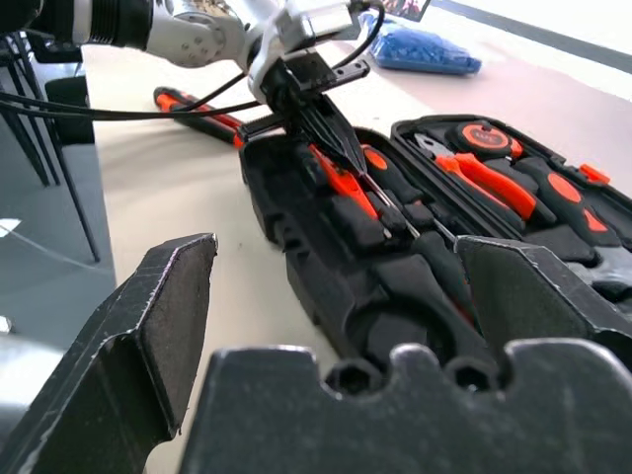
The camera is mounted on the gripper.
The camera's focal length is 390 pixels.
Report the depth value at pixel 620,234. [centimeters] Somewhere near 28.4 centimeters.
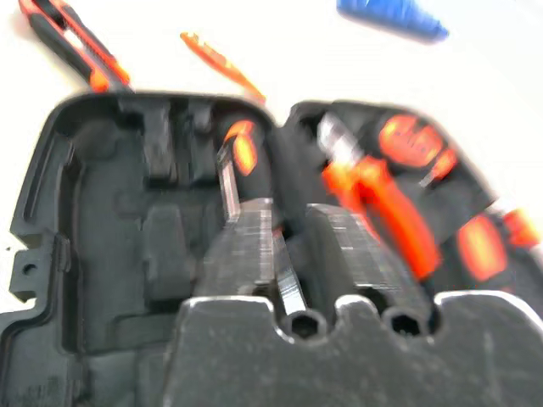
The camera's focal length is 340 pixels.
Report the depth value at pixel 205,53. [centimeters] Somewhere near 27.9 centimeters.
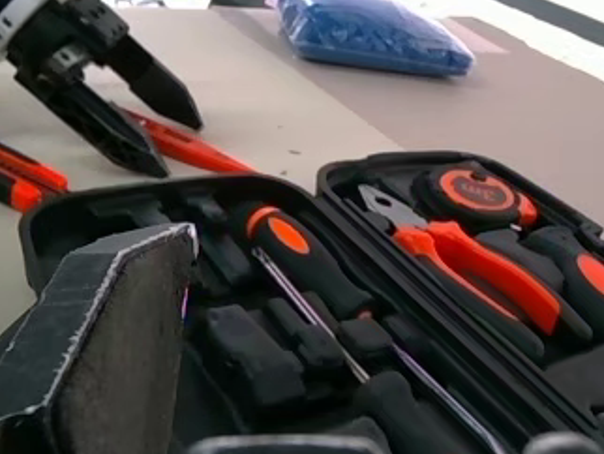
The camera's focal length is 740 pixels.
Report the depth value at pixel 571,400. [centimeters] Somewhere near 27.0 centimeters.
